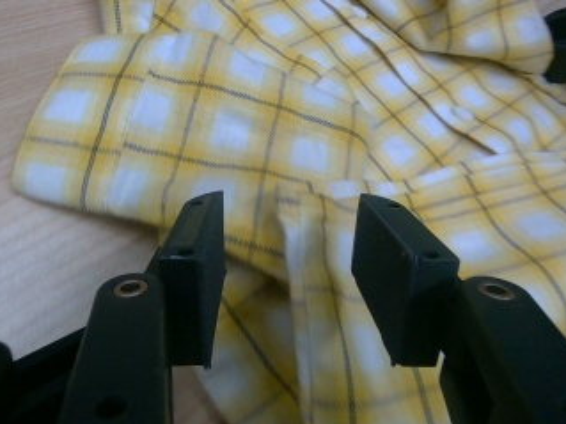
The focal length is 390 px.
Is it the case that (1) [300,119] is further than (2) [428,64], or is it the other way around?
(2) [428,64]

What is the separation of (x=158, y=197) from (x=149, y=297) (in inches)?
2.53

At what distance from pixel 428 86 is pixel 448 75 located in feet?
0.059

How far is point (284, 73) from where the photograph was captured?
14.9 centimetres

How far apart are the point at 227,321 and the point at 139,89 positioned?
8.5 cm

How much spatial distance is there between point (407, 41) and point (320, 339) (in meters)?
0.180

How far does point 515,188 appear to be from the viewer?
0.180 m

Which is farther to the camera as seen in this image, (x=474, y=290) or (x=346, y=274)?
(x=346, y=274)

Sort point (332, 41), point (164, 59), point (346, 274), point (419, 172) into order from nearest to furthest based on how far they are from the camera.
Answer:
point (346, 274) → point (164, 59) → point (419, 172) → point (332, 41)

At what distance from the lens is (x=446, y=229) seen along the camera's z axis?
15.7 cm

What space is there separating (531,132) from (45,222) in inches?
8.92

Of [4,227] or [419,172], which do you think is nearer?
[4,227]

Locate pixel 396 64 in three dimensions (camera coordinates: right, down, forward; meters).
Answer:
(0.058, -0.076, 0.203)

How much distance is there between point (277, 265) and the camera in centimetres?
11.1

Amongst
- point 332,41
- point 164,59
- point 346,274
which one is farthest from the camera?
point 332,41

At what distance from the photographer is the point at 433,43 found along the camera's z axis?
209 millimetres

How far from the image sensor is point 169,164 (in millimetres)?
130

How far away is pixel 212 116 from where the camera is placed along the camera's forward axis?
136mm

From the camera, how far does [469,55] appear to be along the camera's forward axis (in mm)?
216

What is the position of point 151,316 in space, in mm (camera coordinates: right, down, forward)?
(-22, 17, 62)

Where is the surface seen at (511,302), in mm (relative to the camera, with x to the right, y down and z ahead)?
(39, 15, 68)

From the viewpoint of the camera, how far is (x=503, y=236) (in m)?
0.159

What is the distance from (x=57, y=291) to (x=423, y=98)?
181 mm
